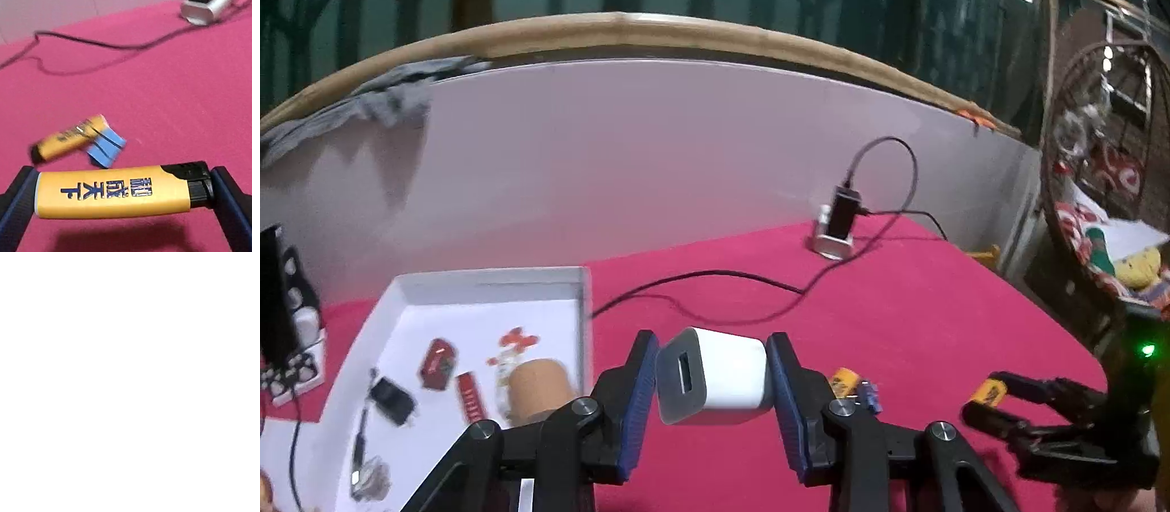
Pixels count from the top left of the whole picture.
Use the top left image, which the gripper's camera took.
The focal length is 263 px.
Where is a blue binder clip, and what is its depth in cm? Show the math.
Pixel: (107, 147)
Opposite edges: (94, 164), (116, 133)
Size in the image = √((116 - 94)² + (164 - 133)²) = 38 px
Actual size ≈ 3.4 cm
Distance = focal length · actual size / size in the image = 263 · 3.4 / 38 = 23.5 cm
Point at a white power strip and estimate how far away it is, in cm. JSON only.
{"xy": [207, 9], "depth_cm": 34.9}
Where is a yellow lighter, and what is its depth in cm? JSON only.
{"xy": [113, 192], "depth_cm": 10.4}
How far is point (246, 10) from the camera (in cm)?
37.5
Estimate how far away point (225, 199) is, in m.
0.092
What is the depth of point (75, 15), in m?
0.462
